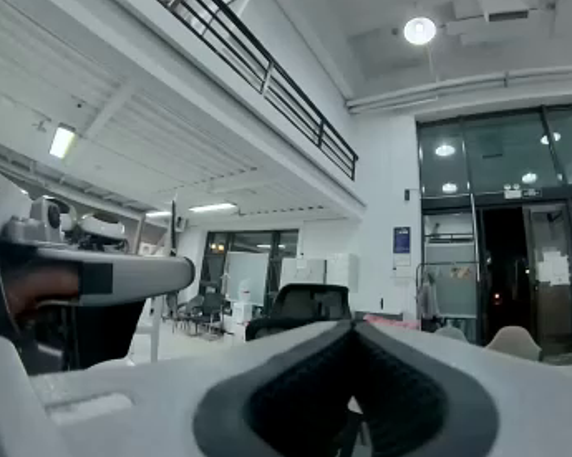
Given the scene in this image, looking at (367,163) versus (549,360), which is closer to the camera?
(549,360)

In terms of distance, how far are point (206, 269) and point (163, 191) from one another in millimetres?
2588

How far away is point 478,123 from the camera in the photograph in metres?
3.74

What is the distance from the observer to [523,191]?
9.851 ft

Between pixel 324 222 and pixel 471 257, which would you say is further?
pixel 324 222

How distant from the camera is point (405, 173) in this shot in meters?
4.17

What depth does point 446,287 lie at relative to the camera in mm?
3605

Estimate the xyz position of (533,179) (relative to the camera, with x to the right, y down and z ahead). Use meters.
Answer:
(4.298, -0.776, 2.968)

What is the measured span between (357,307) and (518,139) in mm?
4465

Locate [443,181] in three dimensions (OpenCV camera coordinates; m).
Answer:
(2.953, -0.867, 4.022)

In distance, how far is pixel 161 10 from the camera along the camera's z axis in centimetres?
152.5

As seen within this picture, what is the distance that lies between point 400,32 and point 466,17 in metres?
1.42

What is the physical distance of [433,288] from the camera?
3483 mm

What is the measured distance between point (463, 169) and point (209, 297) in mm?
6001

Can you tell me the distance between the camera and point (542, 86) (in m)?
2.63

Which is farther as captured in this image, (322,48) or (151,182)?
(151,182)

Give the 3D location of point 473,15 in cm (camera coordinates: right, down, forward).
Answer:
(284.7, -348.7, 240.7)

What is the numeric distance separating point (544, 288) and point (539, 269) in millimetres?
344

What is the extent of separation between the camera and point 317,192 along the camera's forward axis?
11.432 feet

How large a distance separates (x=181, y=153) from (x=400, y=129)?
398.6cm

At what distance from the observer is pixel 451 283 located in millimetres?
3565
